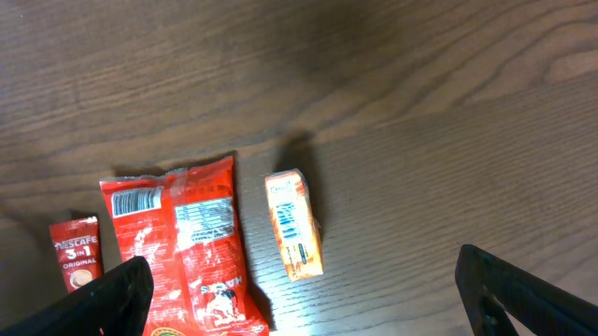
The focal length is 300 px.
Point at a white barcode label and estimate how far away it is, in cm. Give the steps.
Pixel: (134, 201)
Edge pixels: (112, 205), (160, 196)
Apparent span = sqrt((160 - 112)**2 + (205 - 196)**2) = 49 px
Actual span ~ 4.0 cm
Distance from the camera = focal length * actual span / apparent span = 300 * 4.0 / 49 = 24.5 cm
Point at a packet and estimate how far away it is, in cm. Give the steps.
Pixel: (76, 233)
Edge pixels: (58, 259), (99, 250)
Apparent span = sqrt((99 - 58)**2 + (259 - 250)**2) = 42 px
Actual span ~ 3.4 cm
Distance from the camera = focal length * actual span / apparent span = 300 * 3.4 / 42 = 24.3 cm
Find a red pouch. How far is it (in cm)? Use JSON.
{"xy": [171, 210], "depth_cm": 23.2}
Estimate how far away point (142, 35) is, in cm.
26.3
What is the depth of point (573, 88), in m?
0.252
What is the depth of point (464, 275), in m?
0.091
